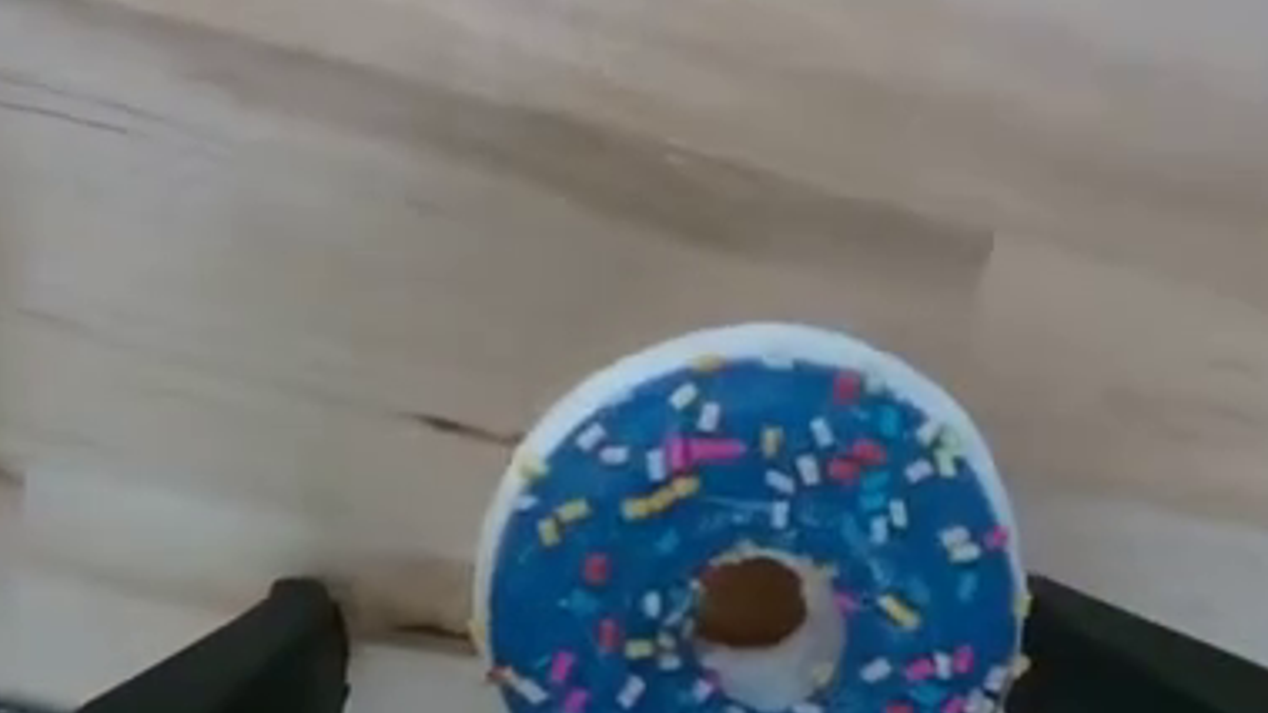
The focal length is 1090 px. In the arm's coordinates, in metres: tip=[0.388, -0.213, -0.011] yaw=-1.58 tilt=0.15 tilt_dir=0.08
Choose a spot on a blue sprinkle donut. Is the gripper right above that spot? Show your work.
Blue sprinkle donut: at (757, 600)
Spot straight below the gripper: (681, 617)
Error right in the image ≈ 0.005 m
Error up in the image ≈ 0.006 m
Image right, in the arm's axes = (cos(yaw), sin(yaw)) = (cos(-1.58), sin(-1.58)) = (-0.009, -1.000)
Image up, in the arm's axes = (-sin(yaw), cos(yaw)) = (1.000, -0.009)
Move = error right * image right + error up * image up = 0.005 * (-0.009, -1.000) + 0.006 * (1.000, -0.009) = (0.006, -0.005) m
Goal = tip + move = (0.388, -0.213) + (0.006, -0.005) = (0.394, -0.218) m
Distance to move = sqrt(0.006^2 + (-0.005)^2) = 0.008 m
Lined up (within 0.02 m)? 0.008 < 0.02, so yes
